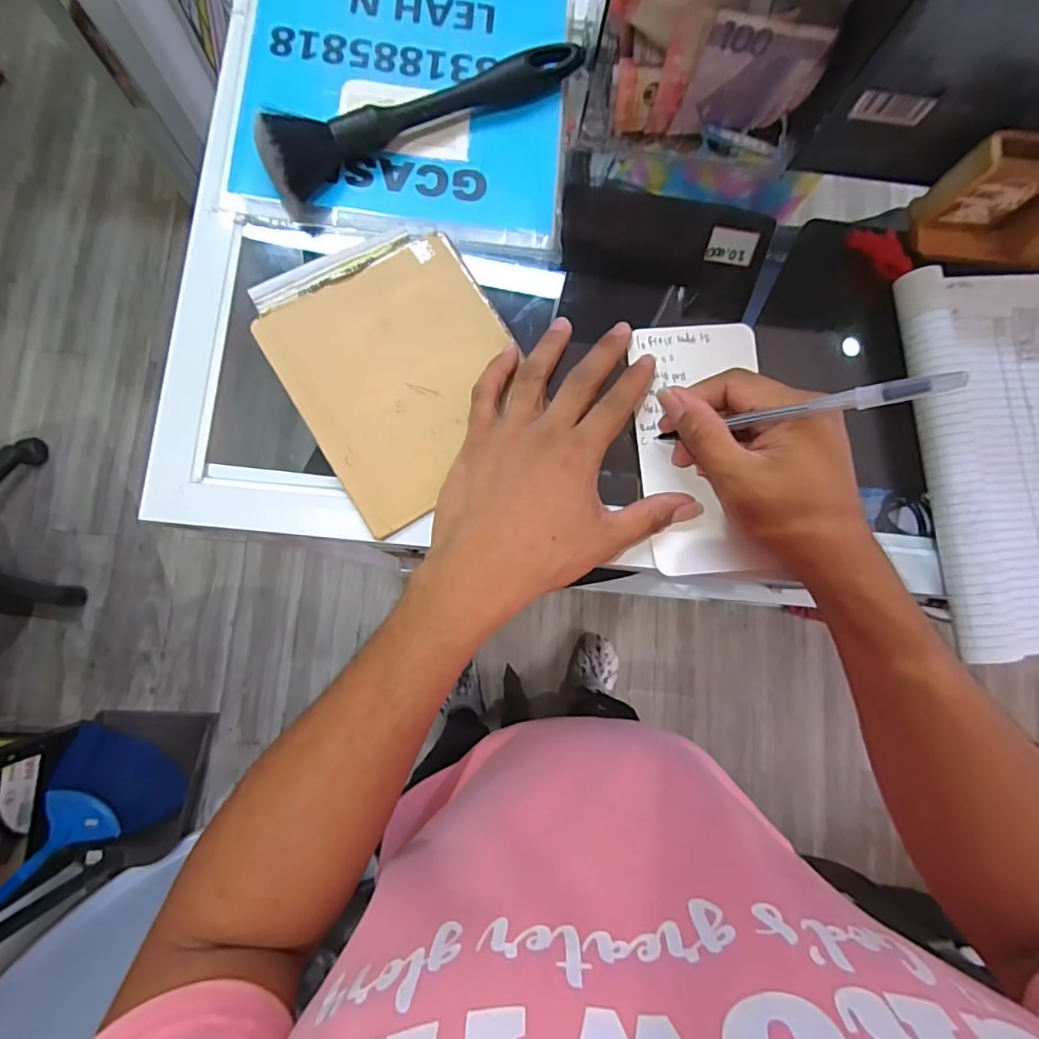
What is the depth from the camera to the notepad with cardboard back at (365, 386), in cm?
32.9
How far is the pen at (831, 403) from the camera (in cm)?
27.6
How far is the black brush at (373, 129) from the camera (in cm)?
33.9
